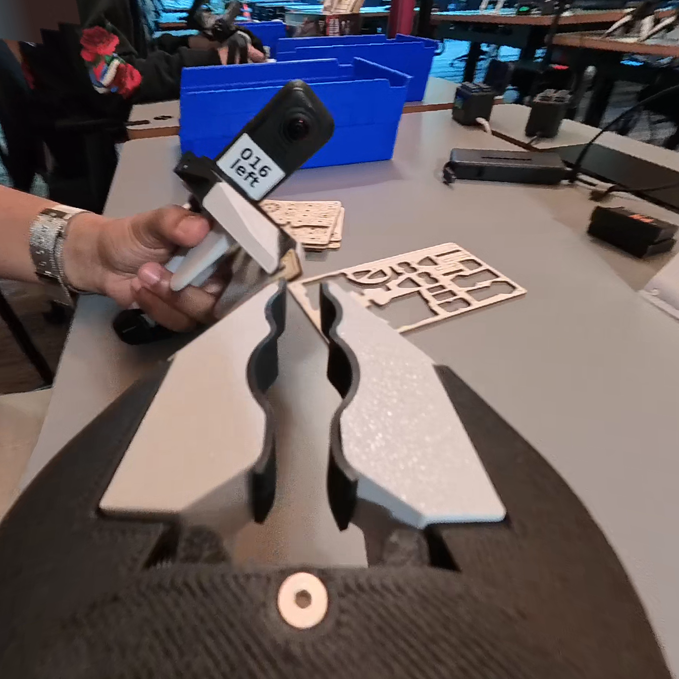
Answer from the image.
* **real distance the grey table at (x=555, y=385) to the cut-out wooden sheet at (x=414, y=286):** 12.6 centimeters
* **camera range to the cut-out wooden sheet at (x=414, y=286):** 33.7 centimeters
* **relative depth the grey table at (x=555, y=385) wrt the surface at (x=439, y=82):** -73.7 centimeters
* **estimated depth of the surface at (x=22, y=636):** 4.8 centimeters
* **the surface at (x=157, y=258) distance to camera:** 24.7 centimeters
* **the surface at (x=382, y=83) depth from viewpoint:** 48.7 centimeters
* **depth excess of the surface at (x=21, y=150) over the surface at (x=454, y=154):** 39.2 centimeters
